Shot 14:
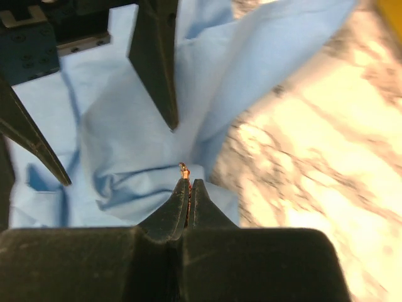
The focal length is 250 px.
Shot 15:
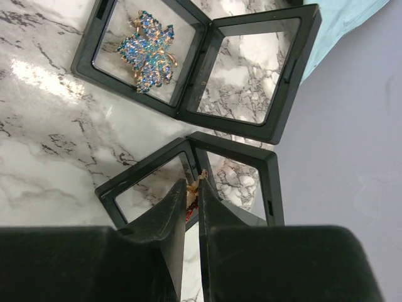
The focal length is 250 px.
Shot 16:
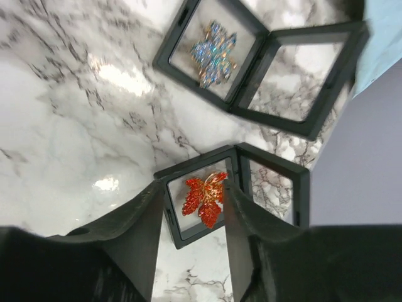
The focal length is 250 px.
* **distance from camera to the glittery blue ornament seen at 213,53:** 6 inches.
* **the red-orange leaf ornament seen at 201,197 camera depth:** 8 inches.
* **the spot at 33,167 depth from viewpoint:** 6 inches.
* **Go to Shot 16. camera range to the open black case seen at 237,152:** 8 inches.
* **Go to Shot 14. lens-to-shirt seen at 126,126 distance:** 9 inches.
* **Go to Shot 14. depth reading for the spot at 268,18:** 10 inches.
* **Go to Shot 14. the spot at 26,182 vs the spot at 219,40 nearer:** The spot at 219,40.
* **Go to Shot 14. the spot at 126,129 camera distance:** 9 inches.
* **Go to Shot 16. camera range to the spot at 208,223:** 8 inches.
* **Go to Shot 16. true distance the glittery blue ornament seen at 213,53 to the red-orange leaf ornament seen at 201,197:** 4 inches.
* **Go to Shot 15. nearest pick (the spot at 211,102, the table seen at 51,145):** The table seen at 51,145.
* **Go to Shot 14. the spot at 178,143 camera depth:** 9 inches.
